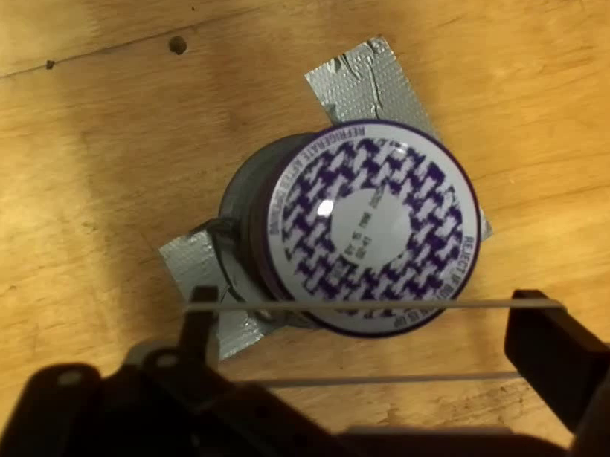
- How far off is the surface at (332,238) from whoever took this picture?
(a) 889 mm (b) 287 mm (c) 505 mm (d) 163 mm
- (d) 163 mm
- Give me the direct distance from the surface at (415,386) to the elastic rubber at pixel (349,305).
(a) 280 mm (b) 165 mm
- (b) 165 mm
- Say whether the elastic rubber at pixel (349,305) is located less than 200 mm from the camera that shot this.
(a) No (b) Yes
- (b) Yes
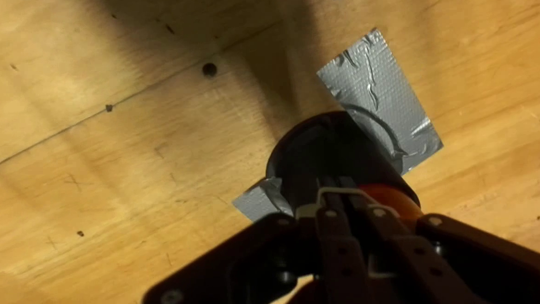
- How far off is the surface at (339,128) from whoever took this picture?
(a) 123 mm (b) 248 mm
- (b) 248 mm
- Give me the direct distance from the surface at (138,251) to the elastic rubber at pixel (341,191).
(a) 353 mm (b) 124 mm (c) 74 mm (d) 210 mm
- (d) 210 mm
- Say whether the elastic rubber at pixel (341,191) is located less than 100 mm from the camera that shot this.
(a) Yes (b) No
- (b) No
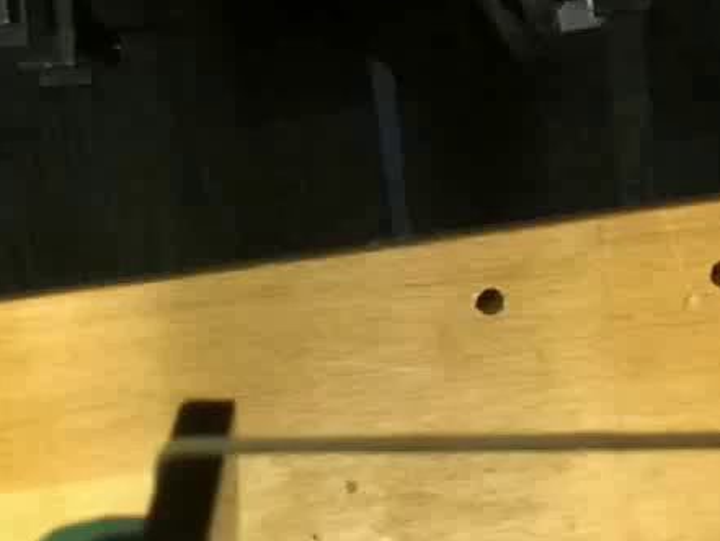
- How far off is the surface at (75,451) from whoever took this picture?
(a) 421 mm (b) 872 mm
- (a) 421 mm
- Give me the direct distance from the elastic rubber at pixel (554,442) to the surface at (448,487).
(a) 78 mm (b) 41 mm
- (b) 41 mm
- Say whether the elastic rubber at pixel (554,442) is located less than 310 mm from the camera that shot this.
(a) No (b) Yes
- (a) No
